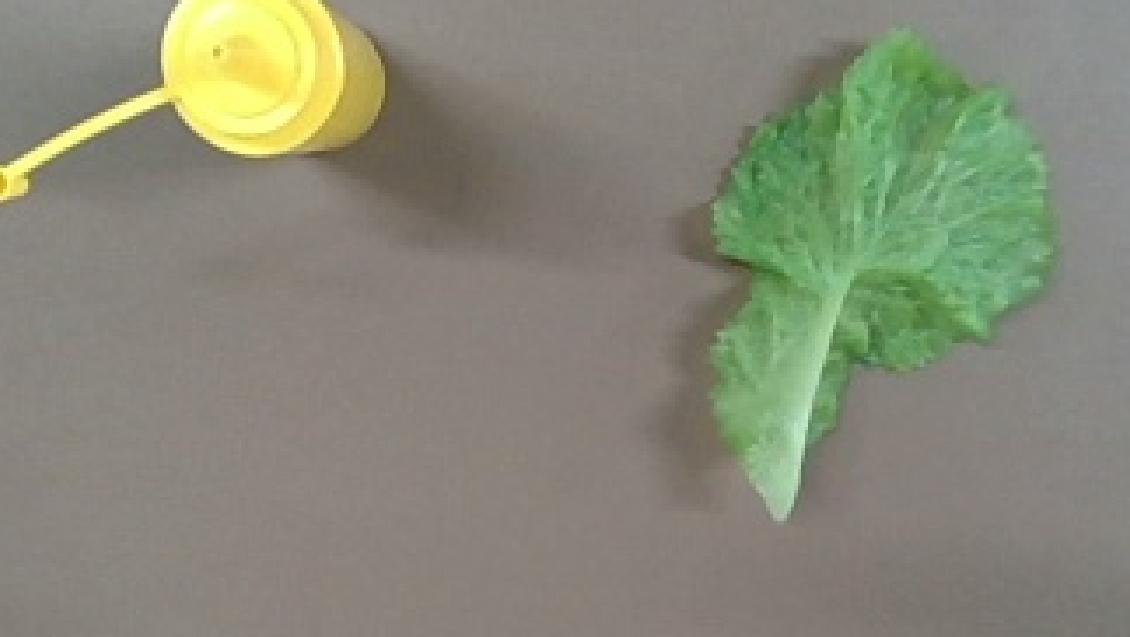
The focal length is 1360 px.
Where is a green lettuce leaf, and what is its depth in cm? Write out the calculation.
Location: (883, 208)
Opposite edges: (714, 373), (1008, 114)
Apparent size = √((1008 - 714)² + (373 - 114)²) = 392 px
Actual size ≈ 14.1 cm
Distance = focal length · actual size / apparent size = 1360 · 14.1 / 392 = 48.9 cm
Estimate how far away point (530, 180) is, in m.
0.500
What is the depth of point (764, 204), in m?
0.497
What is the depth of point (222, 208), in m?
0.501
